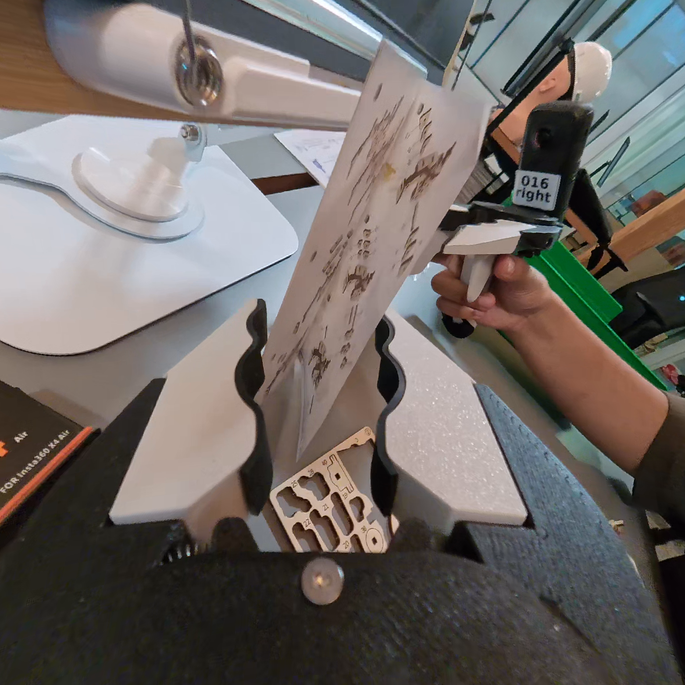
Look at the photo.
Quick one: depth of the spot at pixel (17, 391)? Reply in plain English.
Relative to the camera, the spot at pixel (17, 391) sits at a depth of 0.120 m.
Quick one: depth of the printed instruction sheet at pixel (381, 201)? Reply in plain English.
Relative to the camera, the printed instruction sheet at pixel (381, 201) sits at a depth of 0.102 m.
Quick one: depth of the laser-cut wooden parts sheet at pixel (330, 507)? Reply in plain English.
Relative to the camera, the laser-cut wooden parts sheet at pixel (330, 507) sits at a depth of 0.194 m.
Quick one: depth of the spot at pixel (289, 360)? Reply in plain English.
Relative to the camera, the spot at pixel (289, 360) sits at a depth of 0.147 m.
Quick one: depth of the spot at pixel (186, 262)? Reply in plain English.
Relative to the camera, the spot at pixel (186, 262) sits at a depth of 0.219 m.
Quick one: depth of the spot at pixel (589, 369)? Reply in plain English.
Relative to the camera, the spot at pixel (589, 369) sits at a depth of 0.369 m.
